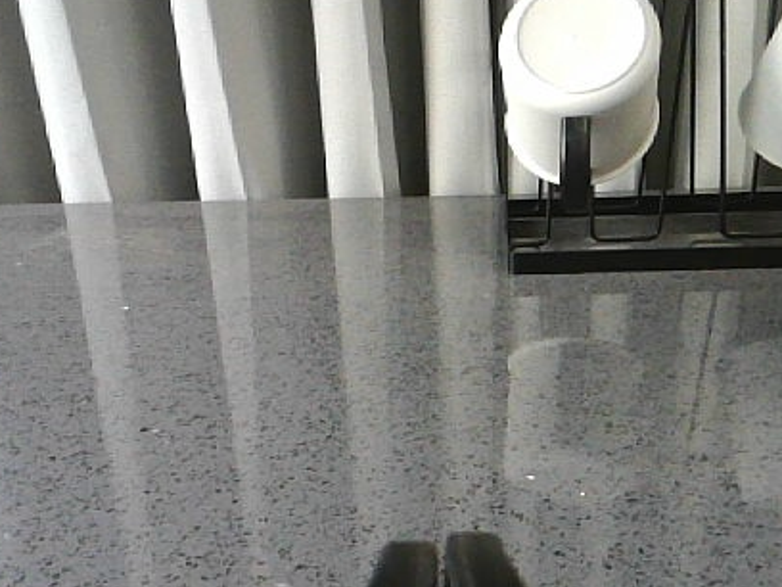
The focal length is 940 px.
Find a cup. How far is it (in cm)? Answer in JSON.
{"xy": [579, 39], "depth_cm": 49.8}
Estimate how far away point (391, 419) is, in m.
0.404
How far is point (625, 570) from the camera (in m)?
0.301
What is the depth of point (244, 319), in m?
0.519
